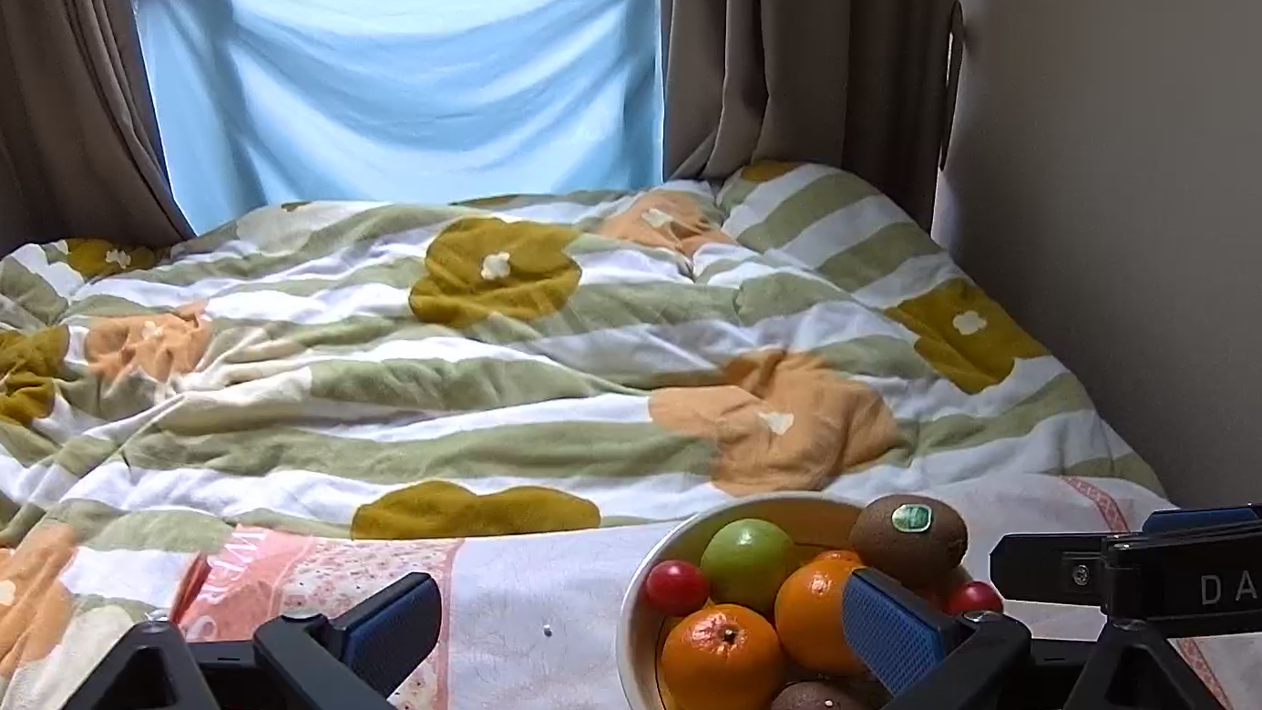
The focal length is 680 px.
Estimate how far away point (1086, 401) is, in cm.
71.9
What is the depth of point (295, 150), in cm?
130.7
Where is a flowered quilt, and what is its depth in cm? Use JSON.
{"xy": [583, 358], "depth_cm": 85.5}
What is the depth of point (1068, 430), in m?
0.692
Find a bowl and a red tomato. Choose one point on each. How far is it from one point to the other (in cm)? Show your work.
Bowl: at (821, 523), depth ~ 39.6 cm
Red tomato: at (674, 589), depth ~ 33.4 cm
Offset across the image ~ 9.4 cm
Depth offset = 39.6 - 33.4 = 6.2 cm
Total distance = sqrt(offset across the image**2 + depth offset**2) = sqrt(9.4**2 + 6.2**2) = 11.3 cm
